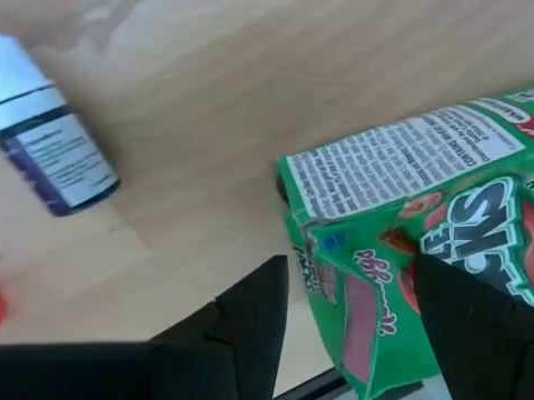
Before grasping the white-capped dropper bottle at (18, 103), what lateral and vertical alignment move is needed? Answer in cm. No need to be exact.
left by 8 centimeters, then up by 5 centimeters

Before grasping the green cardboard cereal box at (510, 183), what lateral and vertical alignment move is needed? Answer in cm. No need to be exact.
right by 4 centimeters, then up by 3 centimeters

